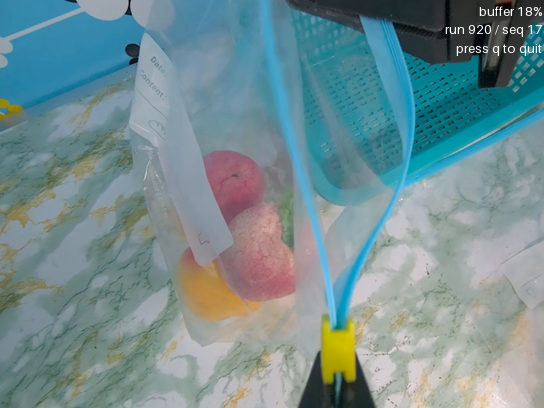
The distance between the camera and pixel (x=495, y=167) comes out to 33.8 centimeters.
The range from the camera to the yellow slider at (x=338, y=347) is 7.9 centimeters.
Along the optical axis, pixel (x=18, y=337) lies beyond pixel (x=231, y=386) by 5.6 centimeters.
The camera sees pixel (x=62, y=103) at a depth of 47.3 centimeters.
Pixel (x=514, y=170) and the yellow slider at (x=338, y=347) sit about 39.7 centimeters from each other.
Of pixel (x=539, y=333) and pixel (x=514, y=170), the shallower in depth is pixel (x=539, y=333).
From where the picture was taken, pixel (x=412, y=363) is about 29.0 centimeters away.
